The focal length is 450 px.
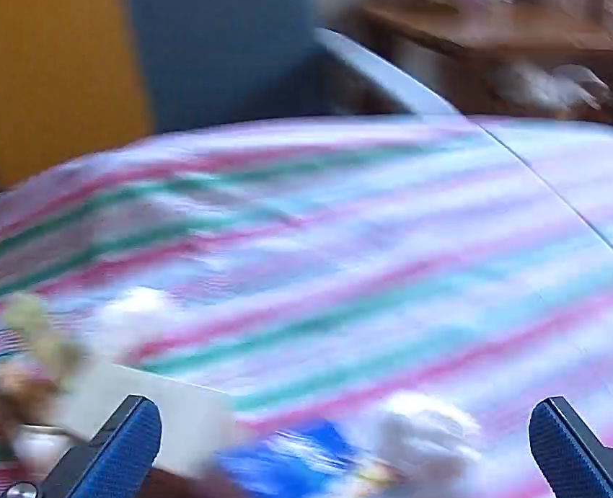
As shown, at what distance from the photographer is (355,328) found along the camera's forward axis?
292 millimetres

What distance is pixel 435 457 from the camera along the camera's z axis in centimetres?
18.9

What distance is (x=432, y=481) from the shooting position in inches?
8.07

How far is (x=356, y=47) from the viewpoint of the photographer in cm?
80.3

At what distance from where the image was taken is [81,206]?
38.4cm

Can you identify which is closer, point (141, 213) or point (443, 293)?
point (443, 293)

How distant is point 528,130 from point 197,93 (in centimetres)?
62.1

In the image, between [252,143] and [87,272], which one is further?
[252,143]

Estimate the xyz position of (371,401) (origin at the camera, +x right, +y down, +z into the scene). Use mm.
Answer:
(37, 90, 250)

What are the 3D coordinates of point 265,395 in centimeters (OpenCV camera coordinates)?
(-2.7, 9.0, 26.3)

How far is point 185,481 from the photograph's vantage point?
190 millimetres

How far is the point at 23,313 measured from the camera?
0.244 m

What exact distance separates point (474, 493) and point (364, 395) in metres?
0.089

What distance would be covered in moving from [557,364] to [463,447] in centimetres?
10.5

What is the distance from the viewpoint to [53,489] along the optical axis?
6.6cm

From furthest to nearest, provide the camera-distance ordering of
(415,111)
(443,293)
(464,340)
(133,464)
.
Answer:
(415,111)
(443,293)
(464,340)
(133,464)

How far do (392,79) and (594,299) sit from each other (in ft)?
1.595

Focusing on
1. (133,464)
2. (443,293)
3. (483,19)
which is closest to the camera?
(133,464)

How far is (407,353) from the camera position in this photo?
27.2 centimetres

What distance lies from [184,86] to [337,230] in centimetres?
60.3

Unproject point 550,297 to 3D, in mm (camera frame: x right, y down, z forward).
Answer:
(176, 34, 285)

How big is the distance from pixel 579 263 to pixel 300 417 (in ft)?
0.801

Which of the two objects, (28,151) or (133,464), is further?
(28,151)
